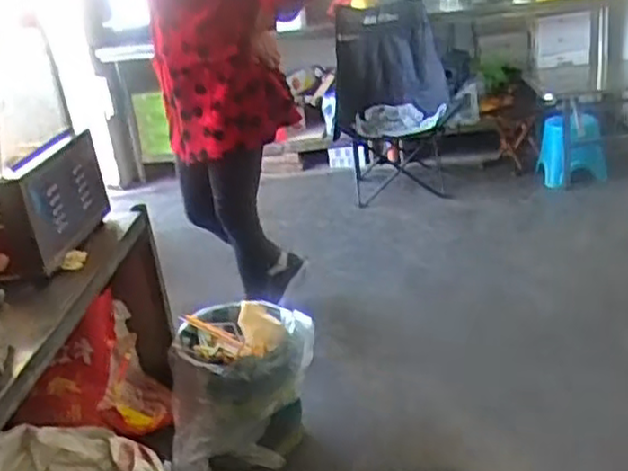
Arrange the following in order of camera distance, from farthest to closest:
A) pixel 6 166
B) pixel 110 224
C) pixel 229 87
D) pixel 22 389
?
1. pixel 229 87
2. pixel 110 224
3. pixel 6 166
4. pixel 22 389

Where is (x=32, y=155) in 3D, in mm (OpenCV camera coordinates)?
(-550, -157, 1419)

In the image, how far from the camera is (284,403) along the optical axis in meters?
1.730

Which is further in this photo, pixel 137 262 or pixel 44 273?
pixel 137 262

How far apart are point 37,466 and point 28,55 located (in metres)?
0.798

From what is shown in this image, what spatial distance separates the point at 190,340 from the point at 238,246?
0.485 metres

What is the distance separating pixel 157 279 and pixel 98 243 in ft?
1.072

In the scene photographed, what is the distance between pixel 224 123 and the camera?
1894 mm

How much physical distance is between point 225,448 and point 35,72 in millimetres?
927

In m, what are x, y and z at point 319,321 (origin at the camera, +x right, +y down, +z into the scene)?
(0.019, 0.304, 2.541)

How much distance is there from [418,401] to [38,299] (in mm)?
1100

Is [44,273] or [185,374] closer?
[44,273]

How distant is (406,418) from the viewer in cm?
197.4

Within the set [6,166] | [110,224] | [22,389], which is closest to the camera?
[22,389]

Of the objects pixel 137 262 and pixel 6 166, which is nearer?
pixel 6 166

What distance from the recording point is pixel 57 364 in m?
1.604

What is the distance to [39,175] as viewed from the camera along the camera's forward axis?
1352 millimetres

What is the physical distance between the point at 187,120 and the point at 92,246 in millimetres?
615

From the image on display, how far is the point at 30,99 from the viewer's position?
1385 mm

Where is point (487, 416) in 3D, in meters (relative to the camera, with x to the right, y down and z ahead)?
(0.484, 0.505, 1.985)

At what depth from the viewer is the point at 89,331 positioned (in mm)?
1655

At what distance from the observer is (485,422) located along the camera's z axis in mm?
1981

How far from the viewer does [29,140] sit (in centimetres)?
140.8
